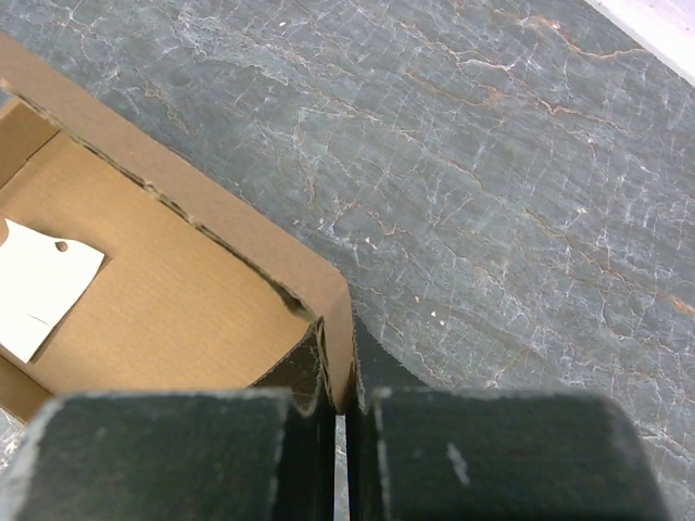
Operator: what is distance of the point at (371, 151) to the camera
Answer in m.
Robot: 0.286
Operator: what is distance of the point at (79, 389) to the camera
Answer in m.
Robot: 0.223
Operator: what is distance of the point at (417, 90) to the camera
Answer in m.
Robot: 0.305
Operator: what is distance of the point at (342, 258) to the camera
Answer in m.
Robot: 0.261
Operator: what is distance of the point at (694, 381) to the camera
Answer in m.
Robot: 0.261
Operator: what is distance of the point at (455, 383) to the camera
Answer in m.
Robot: 0.246
